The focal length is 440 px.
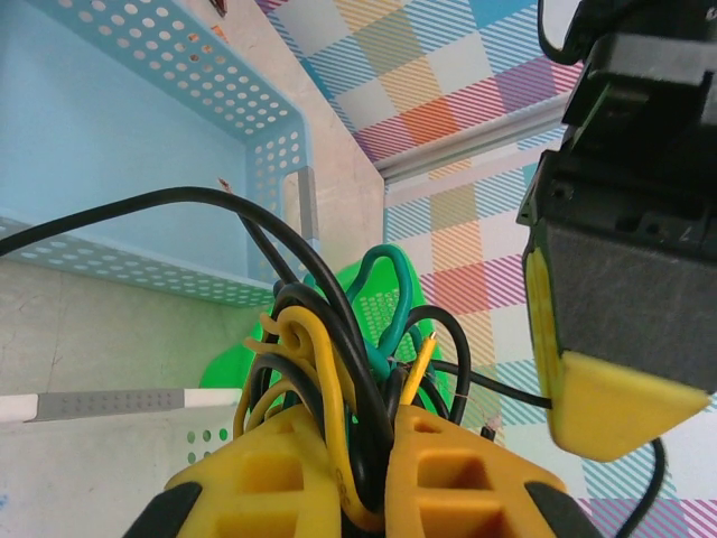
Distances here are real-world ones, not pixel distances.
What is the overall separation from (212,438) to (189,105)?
1.014ft

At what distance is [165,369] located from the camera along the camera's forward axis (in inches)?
13.62

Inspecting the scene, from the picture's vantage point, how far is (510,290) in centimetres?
68.0

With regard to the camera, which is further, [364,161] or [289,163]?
[364,161]

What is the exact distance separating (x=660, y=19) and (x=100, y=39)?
1.258 ft

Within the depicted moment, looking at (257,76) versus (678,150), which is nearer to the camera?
(678,150)

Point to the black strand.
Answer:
[493, 387]

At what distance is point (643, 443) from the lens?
0.388 feet

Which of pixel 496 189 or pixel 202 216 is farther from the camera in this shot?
pixel 496 189

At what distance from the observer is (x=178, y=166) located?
40.4cm

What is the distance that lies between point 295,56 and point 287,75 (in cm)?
12.5

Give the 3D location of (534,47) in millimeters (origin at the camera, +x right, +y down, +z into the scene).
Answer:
(287, -352, 690)

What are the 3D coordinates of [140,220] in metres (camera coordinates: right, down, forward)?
(-0.171, -0.041, 0.353)

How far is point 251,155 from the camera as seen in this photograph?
0.487 m

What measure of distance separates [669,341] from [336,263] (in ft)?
1.749

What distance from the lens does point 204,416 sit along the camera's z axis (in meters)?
0.320

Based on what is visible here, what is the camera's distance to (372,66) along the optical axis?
73.4 cm

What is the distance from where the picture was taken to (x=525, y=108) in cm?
78.7
